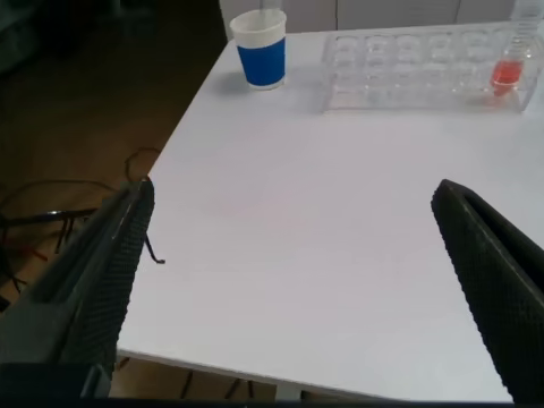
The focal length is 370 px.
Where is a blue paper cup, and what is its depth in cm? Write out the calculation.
Pixel: (256, 26)
Edge pixels: (238, 49), (285, 49)
Apparent span = 285 - 238 = 47 px
Real span ≈ 6.4 cm
Distance from the camera = focal length × real span / apparent span = 370 × 6.4 / 47 = 50.4 cm
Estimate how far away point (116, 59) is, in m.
2.575
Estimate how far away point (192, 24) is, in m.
2.764
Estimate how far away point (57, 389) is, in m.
0.058
